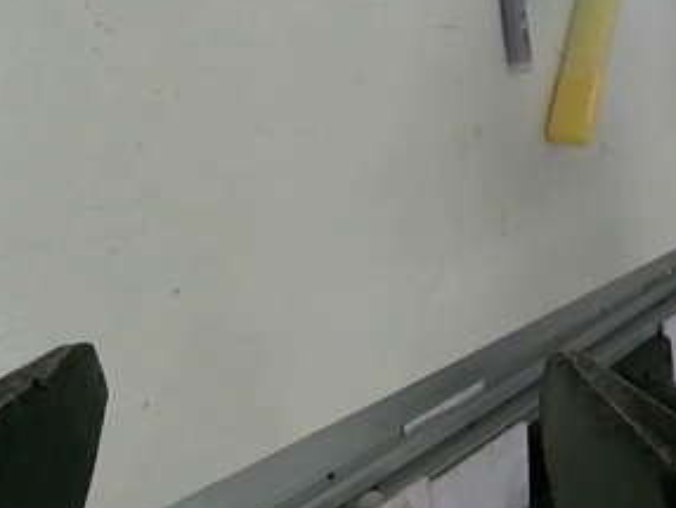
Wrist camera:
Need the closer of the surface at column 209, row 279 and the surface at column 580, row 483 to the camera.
surface at column 580, row 483

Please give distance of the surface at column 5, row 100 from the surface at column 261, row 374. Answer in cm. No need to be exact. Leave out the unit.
14

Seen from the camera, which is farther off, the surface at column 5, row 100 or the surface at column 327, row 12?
surface at column 327, row 12

